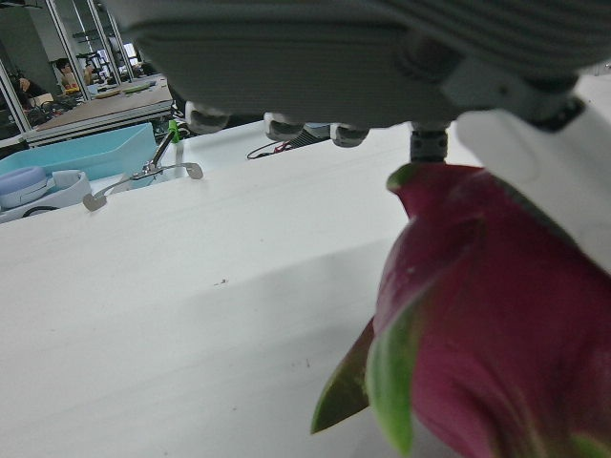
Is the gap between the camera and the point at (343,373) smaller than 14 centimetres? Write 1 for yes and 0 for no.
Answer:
0
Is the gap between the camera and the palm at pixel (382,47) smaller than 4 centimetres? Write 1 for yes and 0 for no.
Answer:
0
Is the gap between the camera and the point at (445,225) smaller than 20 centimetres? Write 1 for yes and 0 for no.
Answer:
1
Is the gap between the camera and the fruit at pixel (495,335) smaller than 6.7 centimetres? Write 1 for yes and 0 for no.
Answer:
0
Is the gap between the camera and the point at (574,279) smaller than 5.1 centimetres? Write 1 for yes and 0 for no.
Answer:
0
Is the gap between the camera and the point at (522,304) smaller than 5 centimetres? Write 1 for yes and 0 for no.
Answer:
0
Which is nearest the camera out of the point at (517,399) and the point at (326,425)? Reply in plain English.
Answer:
Going with the point at (517,399).
